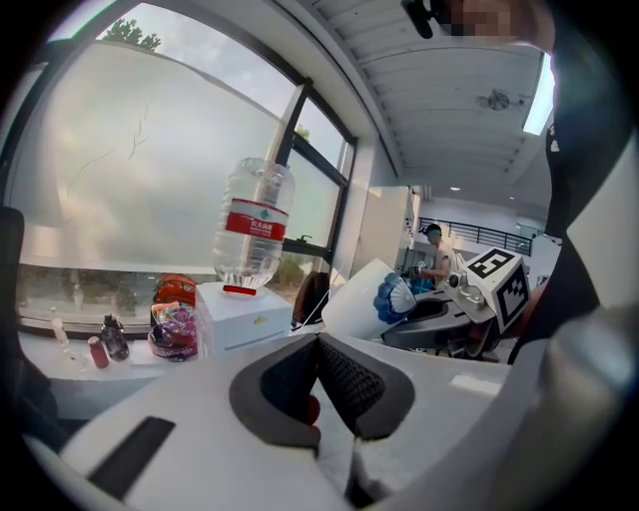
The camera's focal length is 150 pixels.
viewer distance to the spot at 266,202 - 0.437m
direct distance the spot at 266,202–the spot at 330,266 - 1.341m
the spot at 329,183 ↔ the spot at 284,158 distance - 0.638m
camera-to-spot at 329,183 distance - 1.500m
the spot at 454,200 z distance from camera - 5.146m
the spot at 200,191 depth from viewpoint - 0.704m
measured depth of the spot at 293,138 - 0.992m
